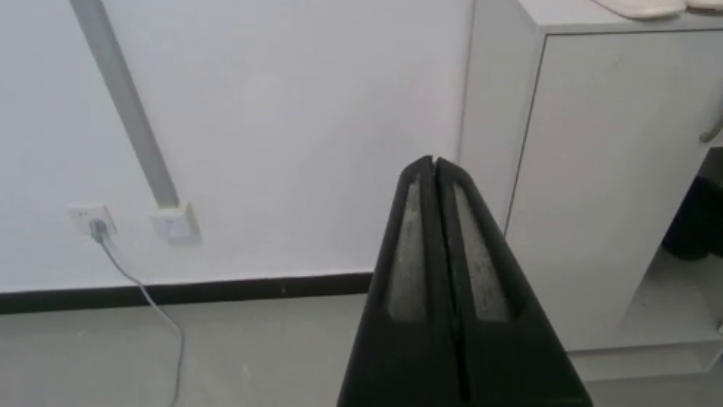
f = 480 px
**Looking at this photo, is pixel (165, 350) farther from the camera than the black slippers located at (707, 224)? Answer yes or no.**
yes

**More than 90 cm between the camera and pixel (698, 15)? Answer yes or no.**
no

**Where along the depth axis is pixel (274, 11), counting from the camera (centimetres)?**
Maybe 66.1 cm.

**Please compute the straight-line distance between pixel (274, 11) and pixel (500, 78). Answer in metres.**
Roughly 0.323 m.

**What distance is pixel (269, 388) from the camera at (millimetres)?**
I'd estimate 901 mm.

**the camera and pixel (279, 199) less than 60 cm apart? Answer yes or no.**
no

